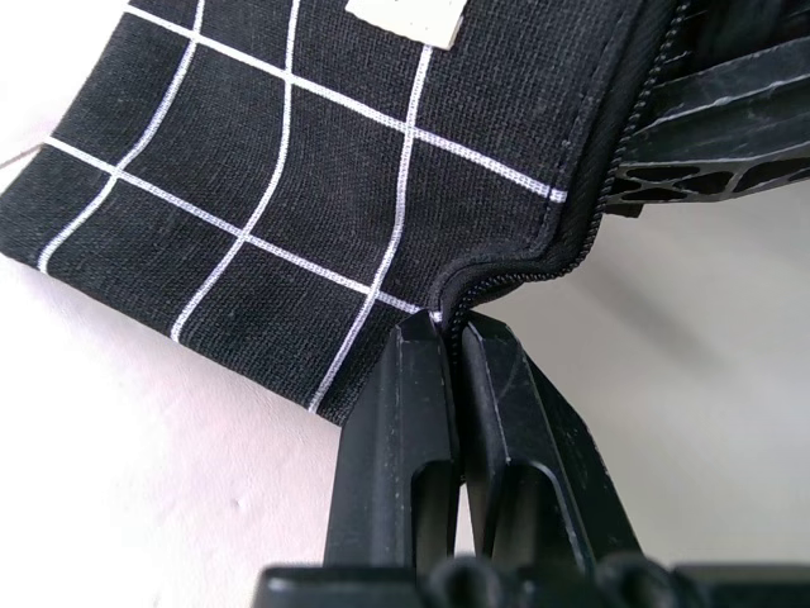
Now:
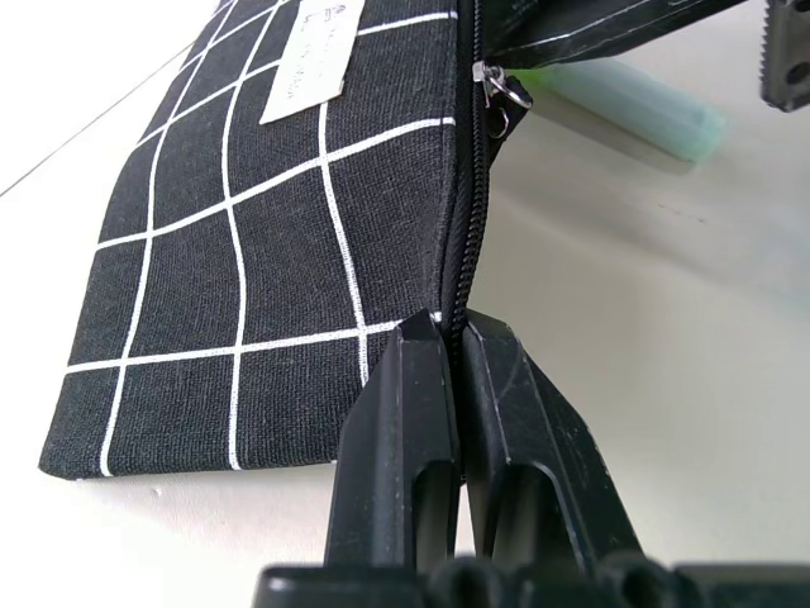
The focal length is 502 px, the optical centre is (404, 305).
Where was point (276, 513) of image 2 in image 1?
hidden
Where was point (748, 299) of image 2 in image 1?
out of view
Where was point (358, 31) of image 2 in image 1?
out of view
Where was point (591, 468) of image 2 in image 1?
on the gripper
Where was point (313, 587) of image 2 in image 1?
on the gripper
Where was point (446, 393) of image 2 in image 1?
on the gripper
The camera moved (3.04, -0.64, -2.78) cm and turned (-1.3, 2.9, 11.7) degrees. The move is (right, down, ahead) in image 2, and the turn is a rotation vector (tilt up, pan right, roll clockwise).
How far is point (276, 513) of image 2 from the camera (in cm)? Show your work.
Match in image 1: hidden, so can't triangulate
Estimated depth ~ 14.3 cm
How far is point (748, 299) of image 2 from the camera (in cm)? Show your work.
Match in image 1: out of view, so can't triangulate
Estimated depth ~ 18.2 cm
